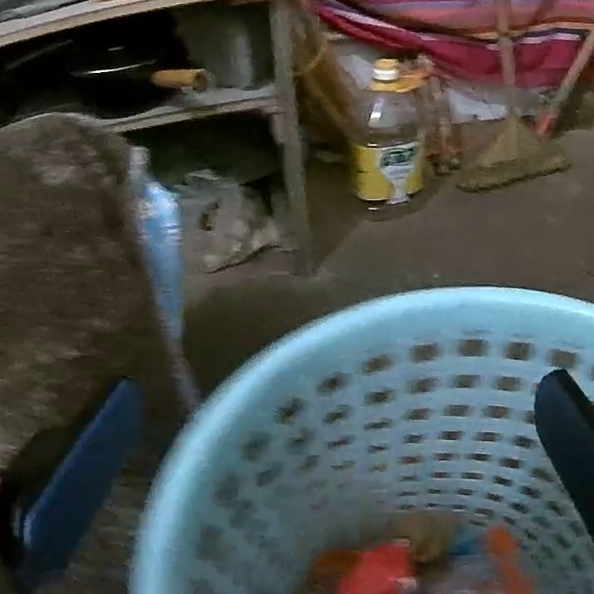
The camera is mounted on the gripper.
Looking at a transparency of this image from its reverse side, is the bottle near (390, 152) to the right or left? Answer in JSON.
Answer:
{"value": "left"}
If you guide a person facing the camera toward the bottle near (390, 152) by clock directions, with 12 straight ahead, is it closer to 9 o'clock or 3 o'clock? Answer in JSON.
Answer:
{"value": "9 o'clock"}
